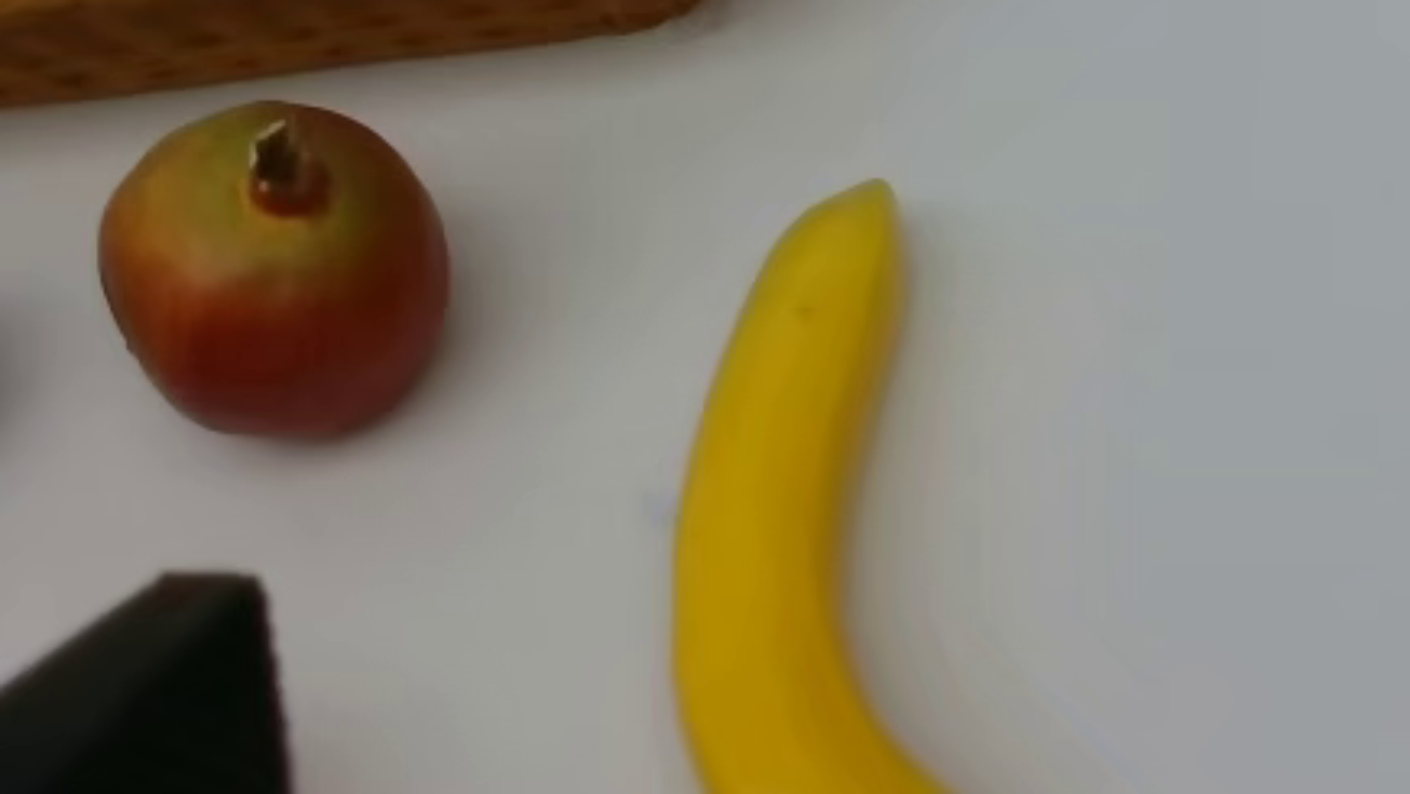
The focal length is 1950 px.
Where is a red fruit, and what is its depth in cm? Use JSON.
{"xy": [273, 267], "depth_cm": 41.1}
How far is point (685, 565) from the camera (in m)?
0.40
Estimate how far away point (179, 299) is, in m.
0.41
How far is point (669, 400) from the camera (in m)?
0.45
